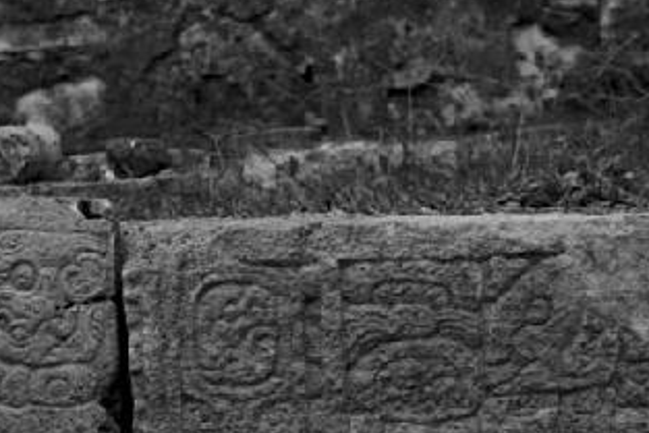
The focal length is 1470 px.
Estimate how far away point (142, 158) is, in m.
4.016
